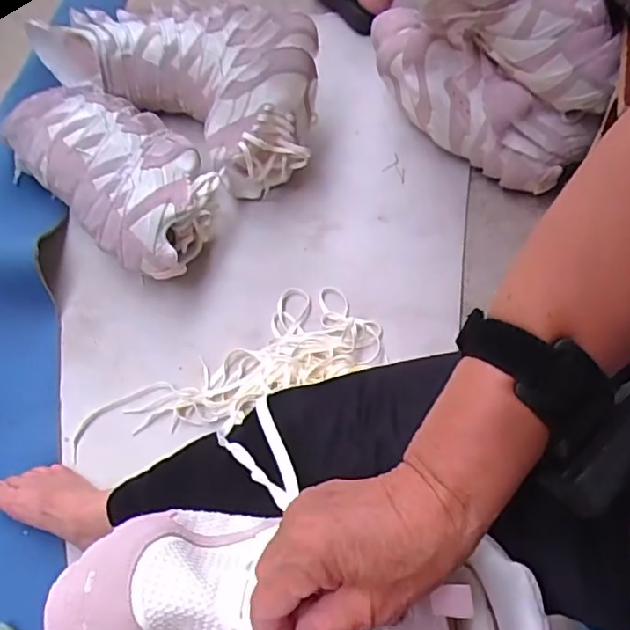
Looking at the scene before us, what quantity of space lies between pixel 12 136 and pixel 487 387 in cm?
81.3

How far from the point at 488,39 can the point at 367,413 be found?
0.623 m

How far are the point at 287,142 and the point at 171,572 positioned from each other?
648 millimetres

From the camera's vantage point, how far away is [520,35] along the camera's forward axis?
0.748 metres

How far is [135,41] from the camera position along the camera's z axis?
0.868m

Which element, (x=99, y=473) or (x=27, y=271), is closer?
(x=99, y=473)

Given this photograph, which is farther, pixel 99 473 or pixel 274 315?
pixel 274 315

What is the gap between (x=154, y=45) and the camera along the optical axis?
871 millimetres

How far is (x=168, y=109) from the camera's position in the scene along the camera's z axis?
3.030ft

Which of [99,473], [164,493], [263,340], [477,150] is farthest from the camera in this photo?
[477,150]

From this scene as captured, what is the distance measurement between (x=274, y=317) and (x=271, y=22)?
404 mm

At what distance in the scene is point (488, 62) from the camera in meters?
0.834

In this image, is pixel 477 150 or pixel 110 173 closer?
pixel 110 173

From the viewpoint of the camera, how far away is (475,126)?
0.853m

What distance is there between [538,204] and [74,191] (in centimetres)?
66.1

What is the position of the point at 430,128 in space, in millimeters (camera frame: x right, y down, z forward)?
(173, -277, 893)

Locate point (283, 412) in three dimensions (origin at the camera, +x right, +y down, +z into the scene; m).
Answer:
(-0.022, 0.069, 0.429)

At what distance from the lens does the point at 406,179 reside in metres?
0.928

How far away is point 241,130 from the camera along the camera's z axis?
811 millimetres

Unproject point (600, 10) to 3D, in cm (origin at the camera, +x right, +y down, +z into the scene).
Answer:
(35.1, -37.5, 73.5)

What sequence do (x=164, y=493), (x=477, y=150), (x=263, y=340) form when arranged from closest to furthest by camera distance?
(x=164, y=493), (x=263, y=340), (x=477, y=150)

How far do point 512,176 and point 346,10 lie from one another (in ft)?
1.328

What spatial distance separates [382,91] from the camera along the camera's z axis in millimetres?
998
